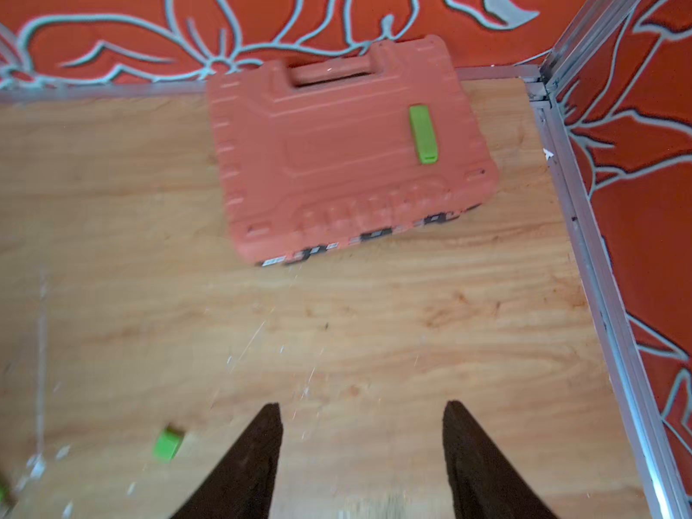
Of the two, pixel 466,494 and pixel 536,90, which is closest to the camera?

pixel 466,494

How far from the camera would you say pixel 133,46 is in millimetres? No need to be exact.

344

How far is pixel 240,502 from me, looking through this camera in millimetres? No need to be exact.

69

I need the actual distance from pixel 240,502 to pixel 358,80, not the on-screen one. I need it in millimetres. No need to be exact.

328

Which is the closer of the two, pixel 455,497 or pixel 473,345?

pixel 455,497

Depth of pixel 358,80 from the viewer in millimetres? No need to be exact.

302

